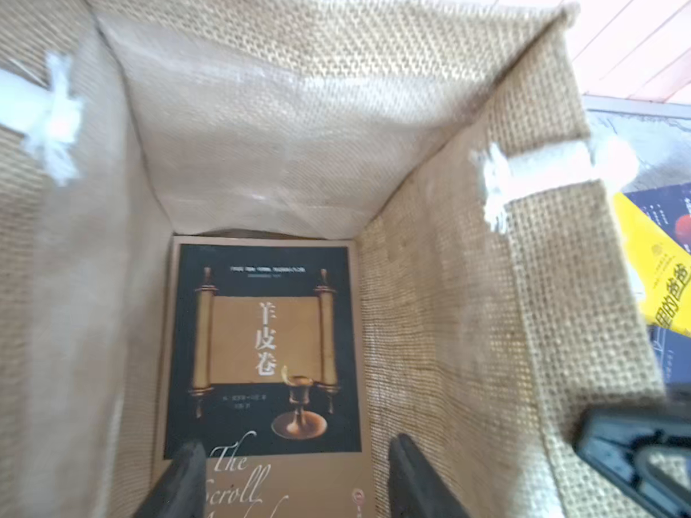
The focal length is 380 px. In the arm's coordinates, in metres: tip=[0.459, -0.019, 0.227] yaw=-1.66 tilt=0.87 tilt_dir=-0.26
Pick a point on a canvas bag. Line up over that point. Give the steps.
Canvas bag: at (286, 112)
Going straight down, the gripper lands at: (247, 421)
Error right in the image ≈ -0.001 m
Error up in the image ≈ 0.108 m
Image right, in the arm's axes = (cos(yaw), sin(yaw)) = (cos(-1.66), sin(-1.66)) = (-0.089, -0.996)
Image up, in the arm's axes = (-sin(yaw), cos(yaw)) = (0.996, -0.089)
Move = error right × image right + error up × image up = -0.001 × (-0.089, -0.996) + 0.108 × (0.996, -0.089) = (0.108, -0.009) m
Target = tip + move = (0.459, -0.019) + (0.108, -0.009) = (0.567, -0.028) m
Length of the move = √(0.108² + (-0.009)²) = 0.108 m
Lined up before moving (within 0.02 m)? 0.108 ≥ 0.02, so no
